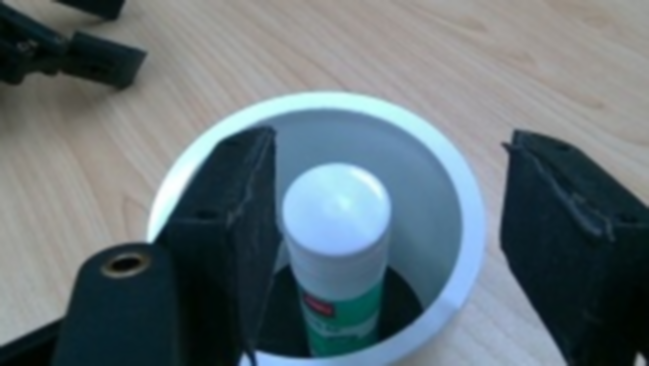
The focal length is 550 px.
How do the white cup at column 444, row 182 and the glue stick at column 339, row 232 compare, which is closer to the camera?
glue stick
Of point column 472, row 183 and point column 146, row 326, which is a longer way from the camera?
point column 472, row 183
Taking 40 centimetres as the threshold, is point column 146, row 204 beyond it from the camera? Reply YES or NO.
NO
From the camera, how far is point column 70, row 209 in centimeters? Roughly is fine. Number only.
27
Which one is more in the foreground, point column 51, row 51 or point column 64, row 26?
point column 51, row 51
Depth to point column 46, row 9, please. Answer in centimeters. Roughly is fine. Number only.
37
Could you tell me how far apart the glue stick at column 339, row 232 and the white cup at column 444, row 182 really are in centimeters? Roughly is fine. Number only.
4
